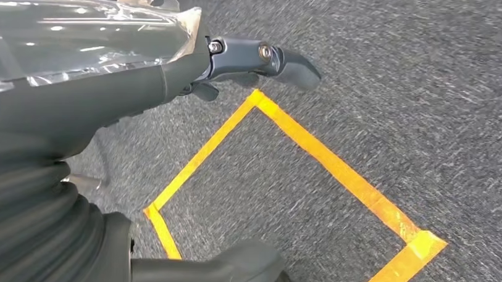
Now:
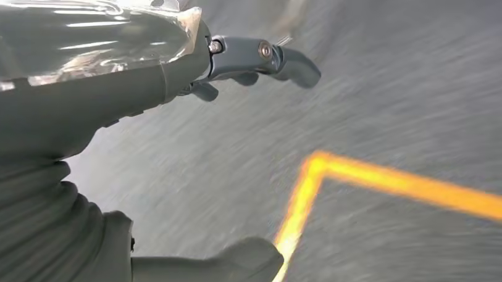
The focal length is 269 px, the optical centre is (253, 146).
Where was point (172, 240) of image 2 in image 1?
[173, 205]
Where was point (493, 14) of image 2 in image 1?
out of view
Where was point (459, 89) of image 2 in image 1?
[459, 62]
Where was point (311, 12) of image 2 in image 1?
out of view
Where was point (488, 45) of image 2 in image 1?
[498, 13]
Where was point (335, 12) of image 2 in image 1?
out of view
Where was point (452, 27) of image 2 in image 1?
out of view
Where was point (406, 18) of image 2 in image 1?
out of view
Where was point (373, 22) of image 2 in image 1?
out of view
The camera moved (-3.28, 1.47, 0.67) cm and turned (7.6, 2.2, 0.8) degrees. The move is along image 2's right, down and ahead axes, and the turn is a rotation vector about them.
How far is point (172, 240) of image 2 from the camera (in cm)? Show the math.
In image 1: (173, 205)
Lens distortion: small
Corrected for the turn = (173, 205) rotated by (-7.6, -2.2, -0.8) degrees = (159, 246)
Shift in x = 159 − 172 = -13 px
Pixels from centre = 159 − 253 = -94 px
Depth = (focal length × move right − pixels from centre × move ahead) ÷ shift = (269 × (-3.28) − (-94) × 0.67) ÷ (-13) = (-882.32 − (-62.98)) ÷ (-13) = -819.34 ÷ (-13) = 63.0 cm
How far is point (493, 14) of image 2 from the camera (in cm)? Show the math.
In image 1: out of view, so can't triangulate
Depth ≈ 43.3 cm
